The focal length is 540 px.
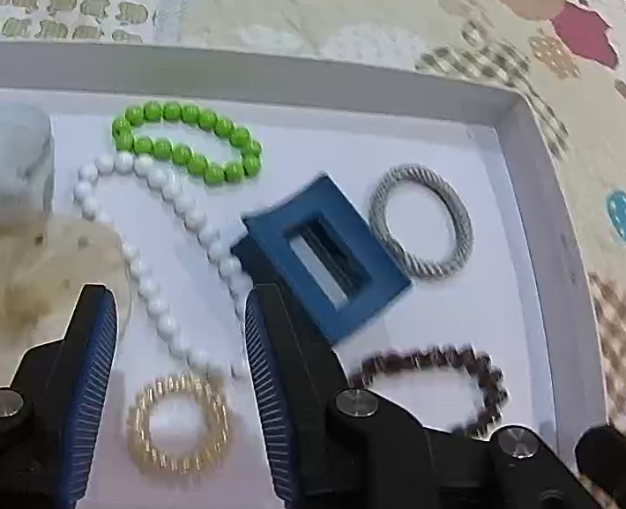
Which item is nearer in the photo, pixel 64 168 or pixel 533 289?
pixel 64 168

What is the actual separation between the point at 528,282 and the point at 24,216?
248 mm

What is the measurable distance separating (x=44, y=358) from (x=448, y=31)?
346 mm

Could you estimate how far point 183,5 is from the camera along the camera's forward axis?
0.299 metres

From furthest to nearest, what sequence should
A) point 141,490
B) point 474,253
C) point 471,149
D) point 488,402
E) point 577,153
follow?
point 577,153, point 471,149, point 474,253, point 488,402, point 141,490

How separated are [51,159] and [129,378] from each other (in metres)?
0.104

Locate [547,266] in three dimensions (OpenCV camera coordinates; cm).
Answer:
(12.9, 1.1, 27.7)

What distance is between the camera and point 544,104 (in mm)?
344

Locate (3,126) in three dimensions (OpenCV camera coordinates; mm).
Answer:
(-120, -48, 183)

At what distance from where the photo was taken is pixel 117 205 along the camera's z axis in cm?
23.6

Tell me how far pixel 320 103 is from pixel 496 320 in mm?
148

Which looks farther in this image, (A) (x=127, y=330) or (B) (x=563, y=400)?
(B) (x=563, y=400)

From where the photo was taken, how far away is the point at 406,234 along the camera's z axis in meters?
0.272

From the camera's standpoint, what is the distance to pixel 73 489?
71 mm

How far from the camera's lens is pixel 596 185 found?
0.331 metres

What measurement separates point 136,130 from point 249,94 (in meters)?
0.063

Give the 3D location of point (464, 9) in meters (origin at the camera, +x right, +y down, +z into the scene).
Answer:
(0.121, -0.174, 0.367)

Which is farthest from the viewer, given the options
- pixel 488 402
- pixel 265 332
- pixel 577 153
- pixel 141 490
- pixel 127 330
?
pixel 577 153

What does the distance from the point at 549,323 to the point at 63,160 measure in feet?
0.860

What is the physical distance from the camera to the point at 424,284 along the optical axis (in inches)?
10.36

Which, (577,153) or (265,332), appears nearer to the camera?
(265,332)

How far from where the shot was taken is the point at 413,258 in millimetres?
261

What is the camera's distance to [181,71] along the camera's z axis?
0.255m
